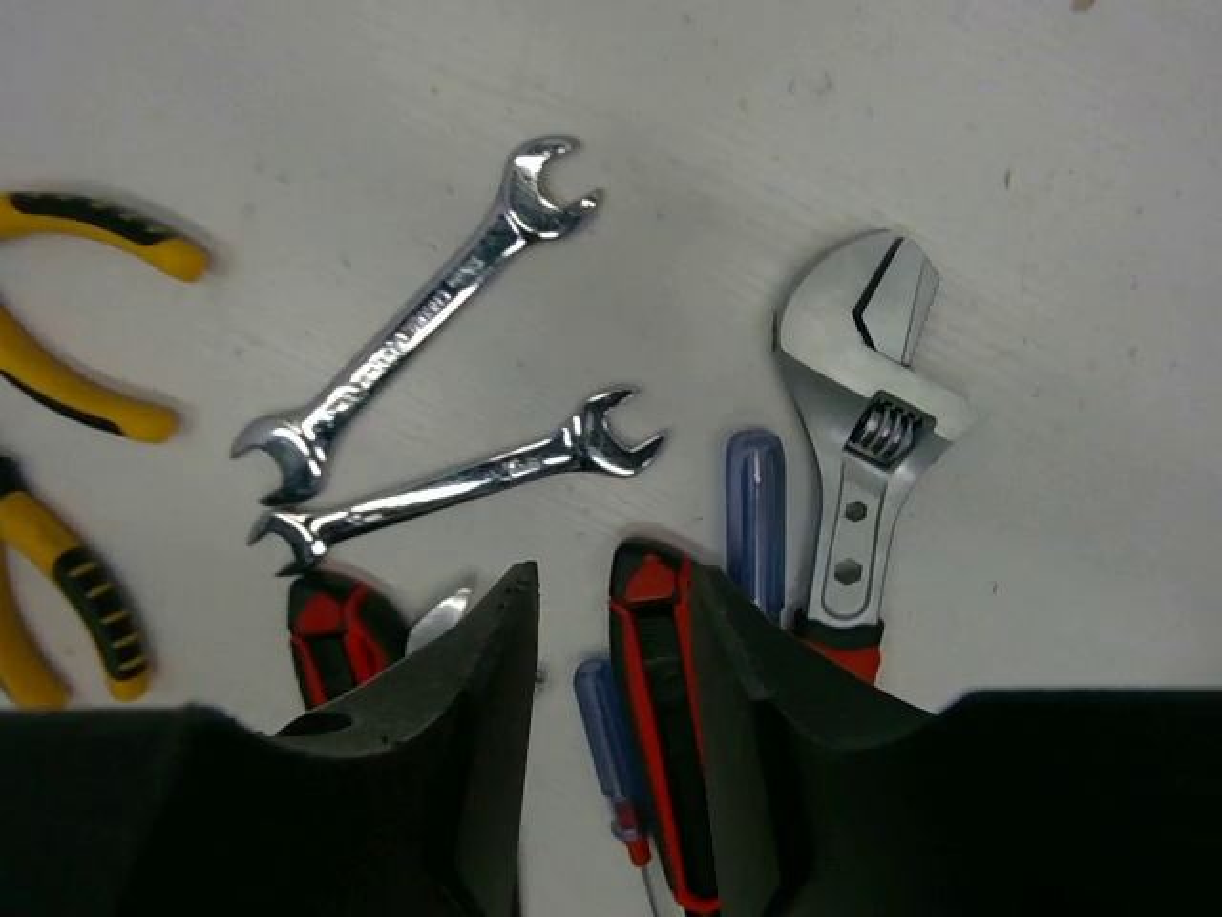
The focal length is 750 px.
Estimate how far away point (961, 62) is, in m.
0.208
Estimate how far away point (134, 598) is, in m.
0.273
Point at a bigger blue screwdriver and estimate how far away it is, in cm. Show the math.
Pixel: (755, 512)
Edge pixels: (726, 525), (785, 525)
Span in the image = 785 - 726 = 59 px
True span ~ 1.9 cm
Distance = focal length * true span / span in the image = 750 * 1.9 / 59 = 24.2 cm
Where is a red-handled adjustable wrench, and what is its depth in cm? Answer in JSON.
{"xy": [869, 421], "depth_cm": 22.5}
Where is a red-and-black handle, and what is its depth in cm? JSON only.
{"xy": [659, 746], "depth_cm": 25.7}
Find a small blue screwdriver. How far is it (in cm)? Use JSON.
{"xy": [604, 723], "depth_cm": 26.2}
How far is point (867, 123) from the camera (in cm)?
21.4
